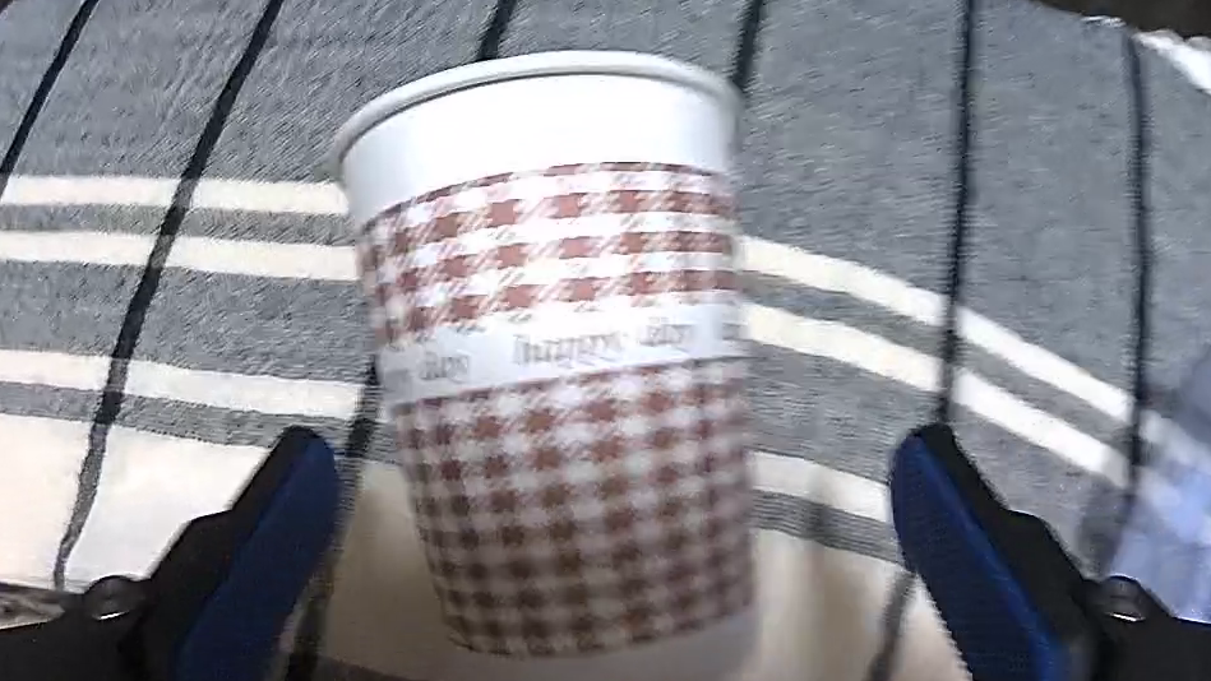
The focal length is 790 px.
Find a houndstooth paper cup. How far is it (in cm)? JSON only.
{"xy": [539, 207], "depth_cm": 10.6}
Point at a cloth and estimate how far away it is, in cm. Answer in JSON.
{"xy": [106, 282], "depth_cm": 16.0}
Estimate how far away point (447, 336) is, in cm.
10.7
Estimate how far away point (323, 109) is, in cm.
18.3
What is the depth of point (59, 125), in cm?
17.5
